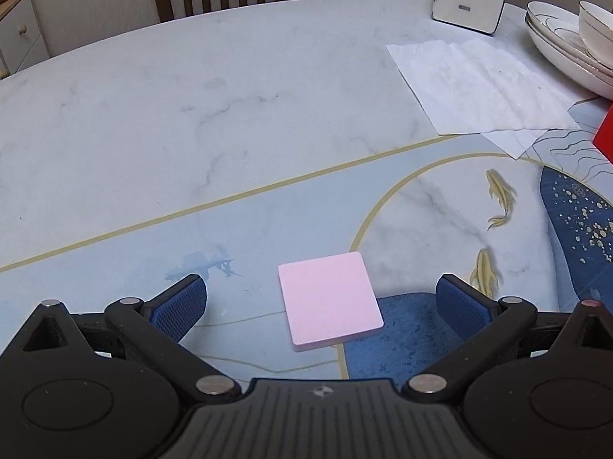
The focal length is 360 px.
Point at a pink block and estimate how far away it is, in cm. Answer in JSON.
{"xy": [329, 297], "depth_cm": 16.1}
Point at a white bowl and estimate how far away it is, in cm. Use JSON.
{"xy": [609, 37], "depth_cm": 27.5}
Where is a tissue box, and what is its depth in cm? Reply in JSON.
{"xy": [469, 1], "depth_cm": 37.5}
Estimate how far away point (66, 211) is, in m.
0.196
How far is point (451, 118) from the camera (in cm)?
27.1
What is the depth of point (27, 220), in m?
0.189
